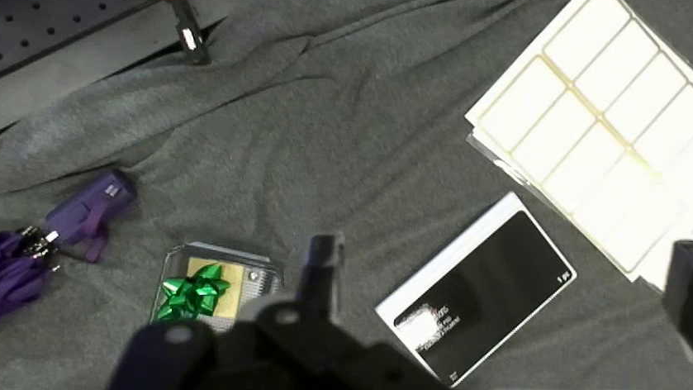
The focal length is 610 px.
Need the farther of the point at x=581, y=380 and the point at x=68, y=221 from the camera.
point at x=581, y=380

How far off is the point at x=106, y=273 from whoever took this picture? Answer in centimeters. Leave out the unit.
61.4

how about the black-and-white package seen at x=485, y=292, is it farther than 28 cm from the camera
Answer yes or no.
Yes

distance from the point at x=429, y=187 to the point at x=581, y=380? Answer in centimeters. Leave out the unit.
29.7

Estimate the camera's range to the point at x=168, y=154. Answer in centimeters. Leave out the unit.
60.8

